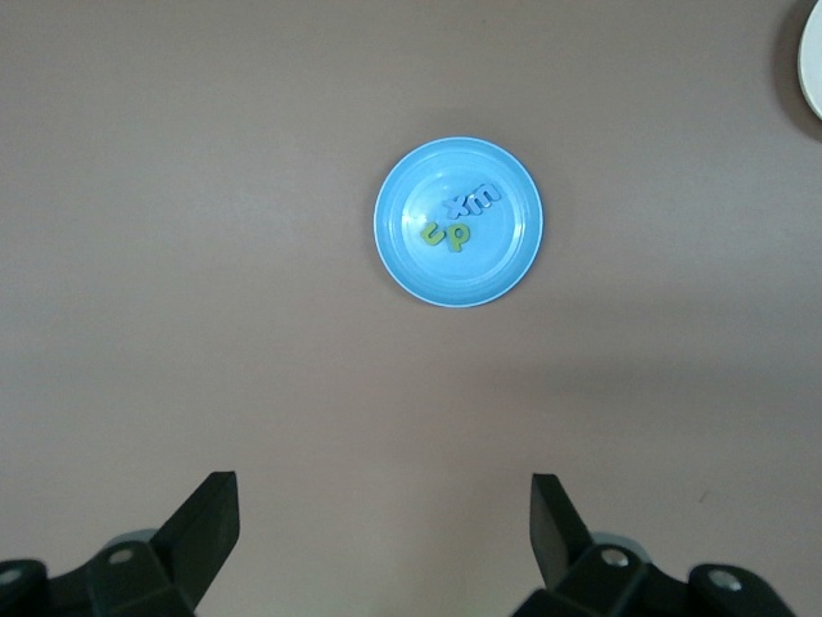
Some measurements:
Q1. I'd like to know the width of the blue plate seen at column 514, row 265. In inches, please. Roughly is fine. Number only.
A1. 8

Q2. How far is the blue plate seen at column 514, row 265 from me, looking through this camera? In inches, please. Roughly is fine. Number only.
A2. 24

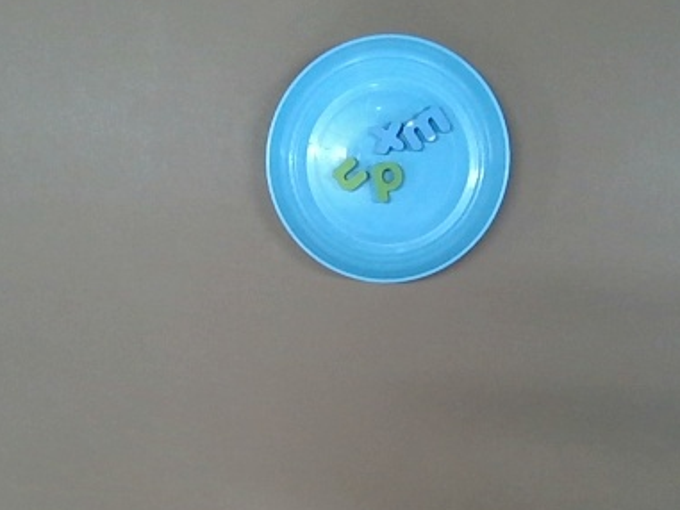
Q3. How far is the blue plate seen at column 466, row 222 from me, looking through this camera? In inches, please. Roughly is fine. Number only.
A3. 23

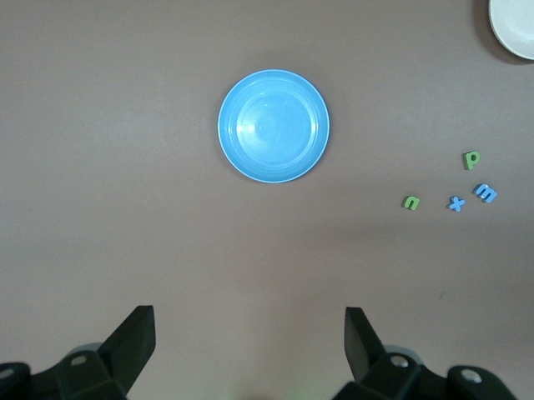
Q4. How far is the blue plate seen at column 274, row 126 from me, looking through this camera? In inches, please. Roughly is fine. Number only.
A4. 23

